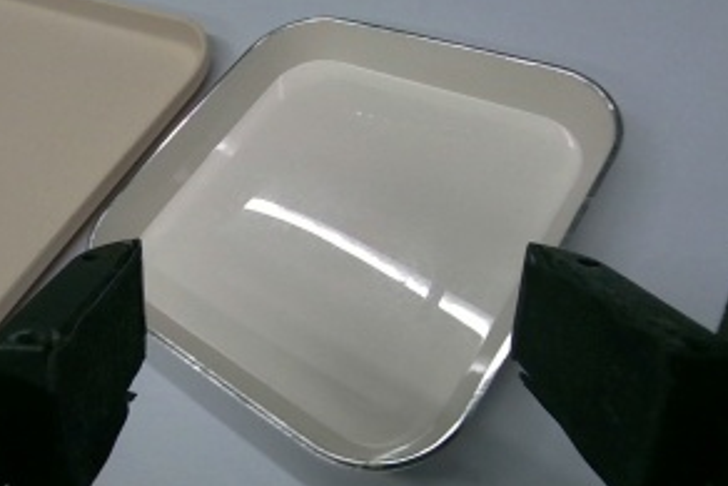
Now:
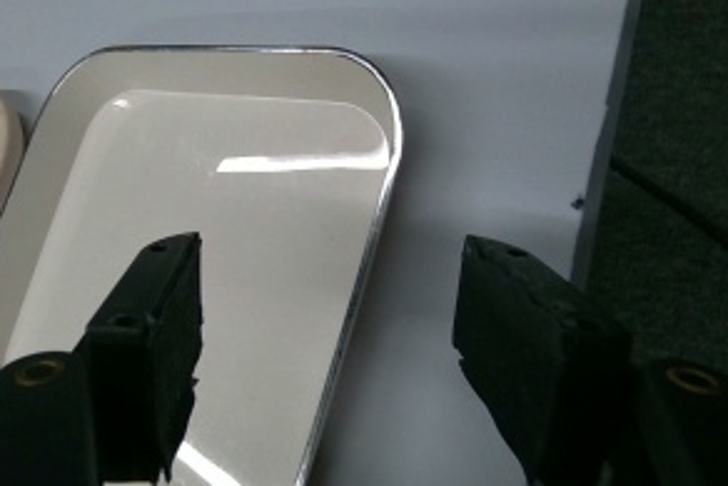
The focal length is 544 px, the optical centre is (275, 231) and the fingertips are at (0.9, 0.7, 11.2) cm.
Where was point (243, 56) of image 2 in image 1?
[471, 55]
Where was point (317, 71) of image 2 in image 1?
[539, 84]
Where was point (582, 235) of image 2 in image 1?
out of view
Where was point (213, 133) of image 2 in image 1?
[402, 113]
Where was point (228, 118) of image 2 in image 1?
[420, 105]
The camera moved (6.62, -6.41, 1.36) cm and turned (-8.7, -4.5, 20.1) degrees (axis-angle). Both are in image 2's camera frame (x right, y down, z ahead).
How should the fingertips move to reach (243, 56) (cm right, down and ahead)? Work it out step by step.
Same point in image 1: (471, 55)
Lens distortion: small
Corrected for the turn = (471, 55) rotated by (8.7, 4.5, -20.1) degrees = (440, -119)
Shift in x = 440 - 243 = 197 px
Pixels from centre = 440 - 275 = 165 px
Depth = (focal length * move right - pixels from centre * move ahead) / shift = (544 * 6.62 - 165 * 1.36) / 197 = (3601.28 - 224.4) / 197 = 3376.88 / 197 = 17.1 cm
Right of the camera = (x - centre x) * depth / focal length = (243 - 275) * 17.1 / 544 = -1.0 cm
Down from the camera = (y - centre y) * depth / focal length = (56 - 231) * 17.1 / 544 = -5.5 cm
Offset = (right, down, depth) - fingertips = (-1.0, -5.5, 17.1) - (0.9, 0.7, 11.2) = (-1.9, -6.2, 5.9) cm
Would the fingertips close on that exact spot? no
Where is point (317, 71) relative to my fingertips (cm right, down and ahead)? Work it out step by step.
Same point in image 1: (539, 84)
Lens distortion: small
Corrected for the turn = (539, 84) rotated by (8.7, 4.5, -20.1) degrees = (523, -117)
Shift in x = 523 - 317 = 206 px
Pixels from centre = 523 - 275 = 248 px
Depth = (focal length * move right - pixels from centre * move ahead) / shift = (544 * 6.62 - 248 * 1.36) / 206 = (3601.28 - 337.28) / 206 = 3264 / 206 = 15.8 cm
Right of the camera = (x - centre x) * depth / focal length = (317 - 275) * 15.8 / 544 = 1.2 cm
Down from the camera = (y - centre y) * depth / focal length = (71 - 231) * 15.8 / 544 = -4.6 cm
Offset = (right, down, depth) - fingertips = (1.2, -4.6, 15.8) - (0.9, 0.7, 11.2) = (0.3, -5.3, 4.6) cm
Would the fingertips close on that exact spot? no
